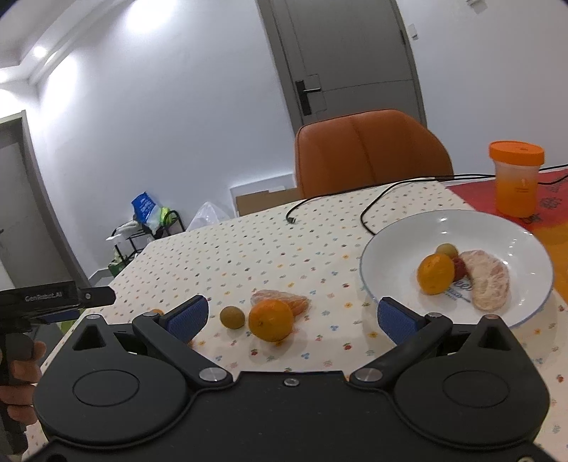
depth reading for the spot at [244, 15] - 126.6 cm
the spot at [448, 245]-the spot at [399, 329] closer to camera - the spot at [399, 329]
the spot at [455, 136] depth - 116.9 cm
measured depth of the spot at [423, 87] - 134.9 cm
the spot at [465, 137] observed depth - 107.6 cm
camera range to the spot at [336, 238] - 39.3 cm
